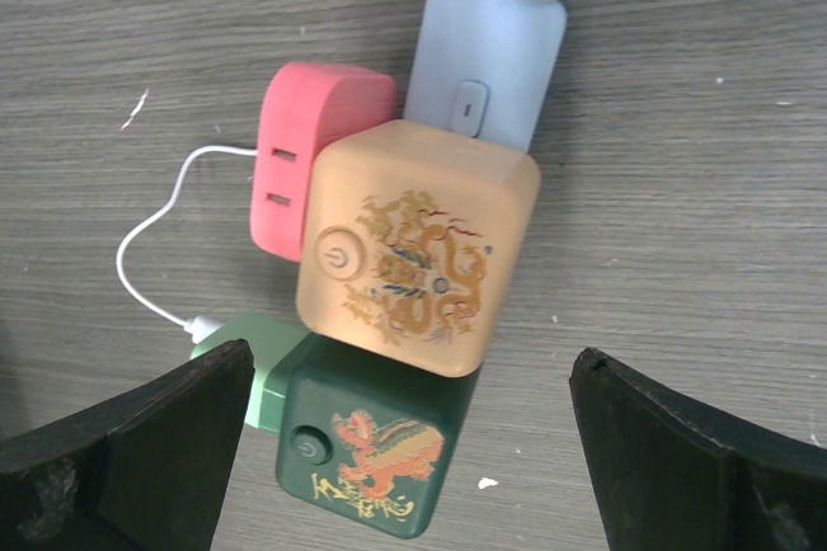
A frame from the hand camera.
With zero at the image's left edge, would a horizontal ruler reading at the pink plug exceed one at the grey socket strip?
no

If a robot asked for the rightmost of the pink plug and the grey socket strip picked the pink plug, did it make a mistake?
yes

